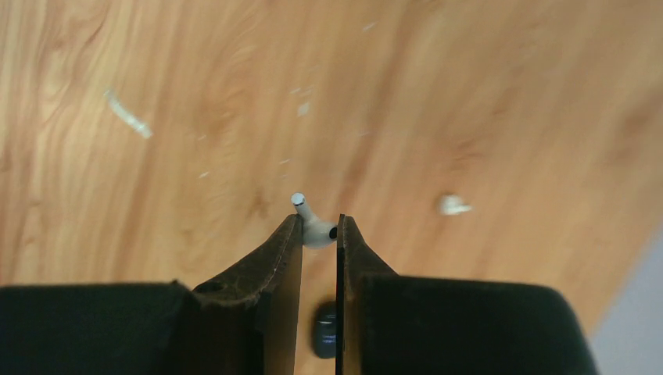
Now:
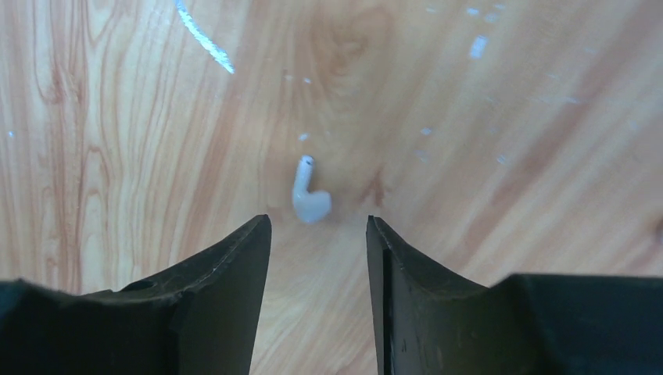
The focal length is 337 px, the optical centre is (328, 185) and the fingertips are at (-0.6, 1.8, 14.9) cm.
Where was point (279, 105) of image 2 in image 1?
[185, 155]
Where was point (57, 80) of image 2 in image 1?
[8, 153]
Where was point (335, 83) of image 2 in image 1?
[221, 137]
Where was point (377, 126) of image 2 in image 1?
[253, 161]
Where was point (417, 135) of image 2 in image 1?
[279, 165]
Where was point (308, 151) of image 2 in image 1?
[209, 183]
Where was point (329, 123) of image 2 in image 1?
[221, 163]
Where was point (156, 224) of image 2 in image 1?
[89, 260]
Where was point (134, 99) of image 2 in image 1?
[73, 162]
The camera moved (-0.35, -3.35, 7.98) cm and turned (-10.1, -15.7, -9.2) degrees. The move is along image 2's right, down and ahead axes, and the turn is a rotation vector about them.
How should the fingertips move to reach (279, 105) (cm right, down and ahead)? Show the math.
In image 1: (185, 155)
Lens distortion: small
Without the rotation = (185, 155) rotated by (10.1, 15.7, 9.2) degrees = (293, 83)
Parallax in y = 83 - 105 = -22 px
Pixels from centre = 83 - 185 = -102 px
Depth = (focal length · move down - pixels from centre · move ahead) / parallax = (337 · (-3.35) - (-102) · 7.98) / (-22) = (-1128.95 - (-813.96)) / (-22) = -314.99 / (-22) = 14.3 cm
Right of the camera = (x - centre x) · depth / focal length = (279 - 328) · 14.3 / 337 = -2.1 cm
Down from the camera = (y - centre y) · depth / focal length = (105 - 185) · 14.3 / 337 = -3.4 cm
Offset = (right, down, depth) - fingertips = (-2.1, -3.4, 14.3) - (-0.6, 1.8, 14.9) = (-1.5, -5.2, -0.6) cm
Would closing now pinch that exact spot? no
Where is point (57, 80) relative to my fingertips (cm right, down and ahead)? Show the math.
In image 1: (8, 153)
Lens distortion: small
Without the rotation = (8, 153) rotated by (10.1, 15.7, 9.2) degrees = (153, 66)
Parallax in x = 153 - 57 = 96 px
Pixels from centre = 153 - 328 = -175 px
Depth = (focal length · move right - pixels from centre · move ahead) / parallax = (337 · (-0.35) - (-175) · 7.98) / 96 = (-117.95 - (-1396.5)) / 96 = 1278.55 / 96 = 13.3 cm
Right of the camera = (x - centre x) · depth / focal length = (57 - 328) · 13.3 / 337 = -10.7 cm
Down from the camera = (y - centre y) · depth / focal length = (80 - 185) · 13.3 / 337 = -4.1 cm
Offset = (right, down, depth) - fingertips = (-10.7, -4.1, 13.3) - (-0.6, 1.8, 14.9) = (-10.1, -5.9, -1.6) cm
Would closing now pinch that exact spot? no
